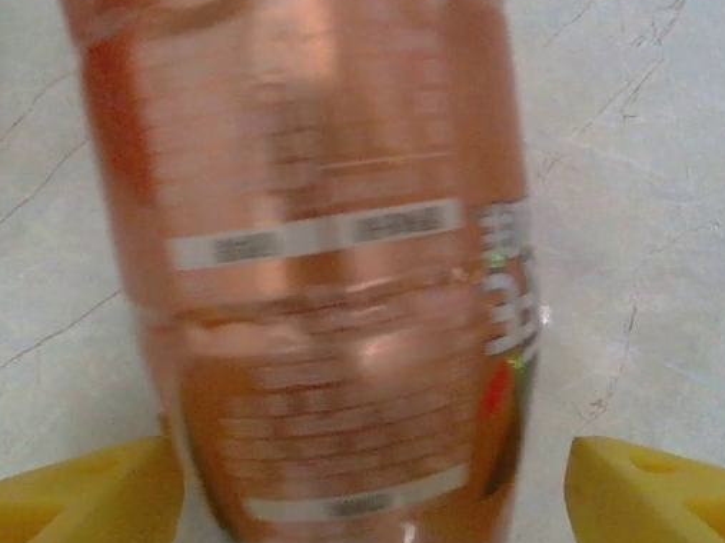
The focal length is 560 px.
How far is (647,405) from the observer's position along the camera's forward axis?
0.422 ft

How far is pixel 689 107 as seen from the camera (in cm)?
13.3

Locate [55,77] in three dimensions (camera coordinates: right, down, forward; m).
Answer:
(-0.057, -0.036, 0.103)

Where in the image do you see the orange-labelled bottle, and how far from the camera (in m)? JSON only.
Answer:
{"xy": [336, 239], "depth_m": 0.058}

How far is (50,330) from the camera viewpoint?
103mm

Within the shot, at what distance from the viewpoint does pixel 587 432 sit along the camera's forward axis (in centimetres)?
12.5

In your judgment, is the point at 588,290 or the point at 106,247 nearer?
the point at 106,247

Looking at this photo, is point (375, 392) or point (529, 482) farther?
point (529, 482)

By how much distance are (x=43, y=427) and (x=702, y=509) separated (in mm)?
105

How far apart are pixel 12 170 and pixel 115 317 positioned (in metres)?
0.032

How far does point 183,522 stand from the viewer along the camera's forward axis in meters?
0.108

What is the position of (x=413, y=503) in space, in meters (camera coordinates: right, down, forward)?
(0.006, 0.027, 0.067)

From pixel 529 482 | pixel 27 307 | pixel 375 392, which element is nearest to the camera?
pixel 375 392

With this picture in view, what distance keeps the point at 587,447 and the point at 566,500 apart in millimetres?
15

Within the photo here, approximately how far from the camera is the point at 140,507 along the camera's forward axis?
7.9cm

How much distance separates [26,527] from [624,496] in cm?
7.8

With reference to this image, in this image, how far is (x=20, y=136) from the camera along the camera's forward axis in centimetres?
10.2

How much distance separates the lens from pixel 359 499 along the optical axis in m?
0.065
